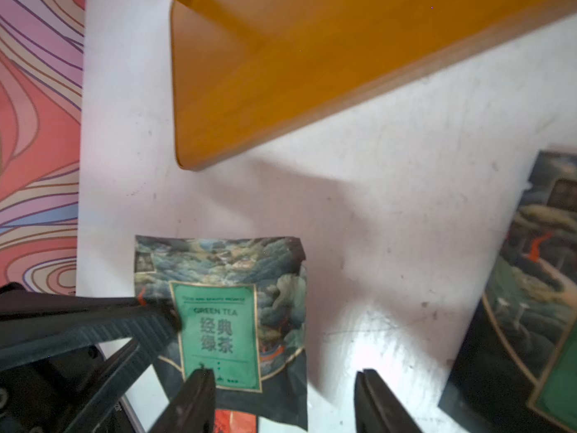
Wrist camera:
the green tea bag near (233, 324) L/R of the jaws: left
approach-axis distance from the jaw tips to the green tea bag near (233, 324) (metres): 0.028
